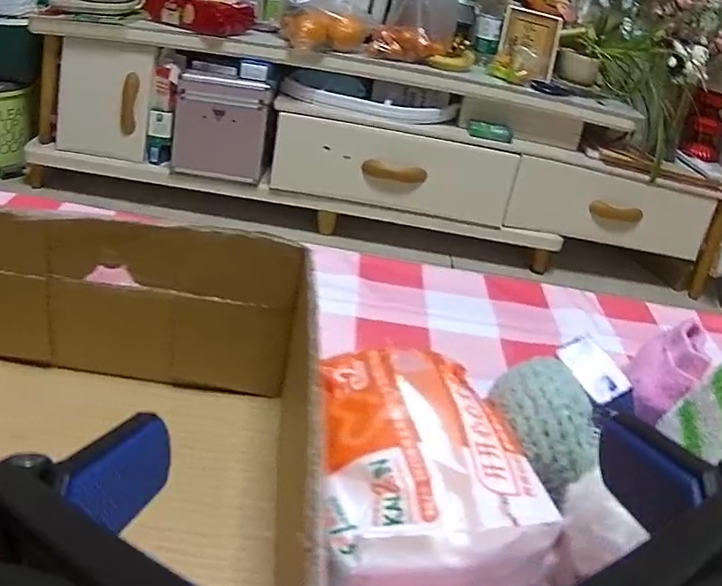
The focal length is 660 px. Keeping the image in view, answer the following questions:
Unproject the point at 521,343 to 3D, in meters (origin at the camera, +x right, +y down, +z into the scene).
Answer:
(0.119, 0.039, 0.482)

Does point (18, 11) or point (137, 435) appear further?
point (18, 11)

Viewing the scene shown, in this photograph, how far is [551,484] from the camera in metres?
0.298

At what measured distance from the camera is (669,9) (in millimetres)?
1432

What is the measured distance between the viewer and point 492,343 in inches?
18.84

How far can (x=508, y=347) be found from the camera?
1.561ft

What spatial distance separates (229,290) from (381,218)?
3.815 feet

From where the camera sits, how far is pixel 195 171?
145.1 cm

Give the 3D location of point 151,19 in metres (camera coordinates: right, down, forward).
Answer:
(-0.484, -0.618, 1.362)

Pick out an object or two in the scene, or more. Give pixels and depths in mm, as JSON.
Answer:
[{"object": "green packet", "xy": [720, 415], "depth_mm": 320}, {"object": "grey-green knitted ball", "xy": [543, 424], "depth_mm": 304}, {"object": "purple cloth", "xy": [676, 371], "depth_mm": 383}, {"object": "open cardboard box", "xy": [56, 327], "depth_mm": 355}, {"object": "TV cabinet", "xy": [392, 167], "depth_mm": 1434}]

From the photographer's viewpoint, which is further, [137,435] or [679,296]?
[679,296]

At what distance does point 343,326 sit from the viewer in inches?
18.27

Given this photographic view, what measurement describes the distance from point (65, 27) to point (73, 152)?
306 millimetres

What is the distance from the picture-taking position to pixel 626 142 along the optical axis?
147.6 centimetres

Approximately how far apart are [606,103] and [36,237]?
1406 mm

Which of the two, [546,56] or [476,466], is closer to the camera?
[476,466]

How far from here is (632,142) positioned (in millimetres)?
1471
